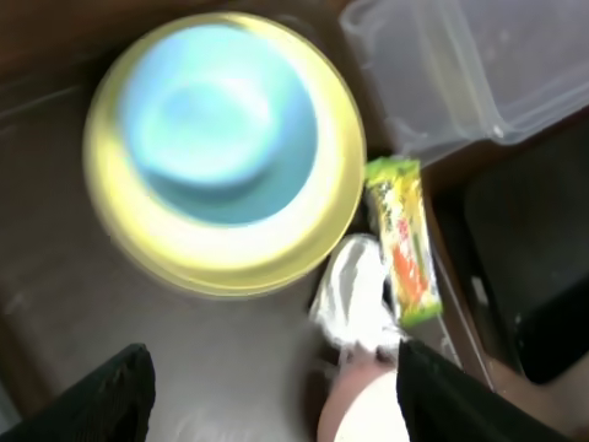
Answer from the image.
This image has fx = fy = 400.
[request] On the screen, to get to the light blue bowl near 216,118, which vertical direction does the yellow plate near 241,259 need to take?
[reply] up
[request] Is the light blue bowl near 216,118 less than 20 cm wide from edge to edge? Return a boolean.
[reply] true
